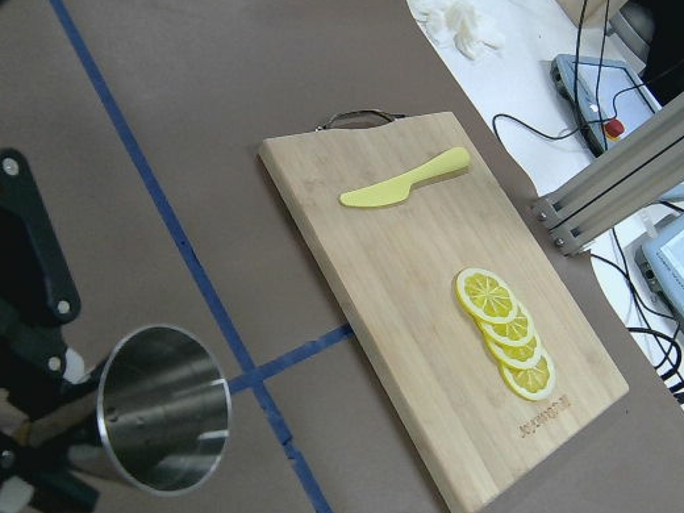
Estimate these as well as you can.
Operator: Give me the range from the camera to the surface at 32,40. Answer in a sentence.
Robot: The surface at 32,40 appears at a camera distance of 46.5cm.
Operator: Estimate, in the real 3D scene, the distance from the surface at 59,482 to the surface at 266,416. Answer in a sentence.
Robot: A straight line from the surface at 59,482 to the surface at 266,416 would be 21.1cm long.
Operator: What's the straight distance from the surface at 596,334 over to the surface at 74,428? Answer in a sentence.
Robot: Taking depth into account, the surface at 596,334 and the surface at 74,428 are 50.9cm apart.
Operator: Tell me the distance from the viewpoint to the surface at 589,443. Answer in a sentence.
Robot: From the lens, the surface at 589,443 is about 52.7cm away.
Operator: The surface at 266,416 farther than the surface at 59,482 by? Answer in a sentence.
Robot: Depth-wise, the surface at 266,416 exceeds the surface at 59,482 by 20.4cm.
